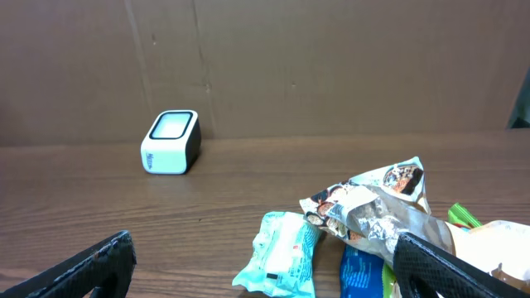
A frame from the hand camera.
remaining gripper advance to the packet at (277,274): 4 inches.
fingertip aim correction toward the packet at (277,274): 1 inch to the right, 6 inches down.
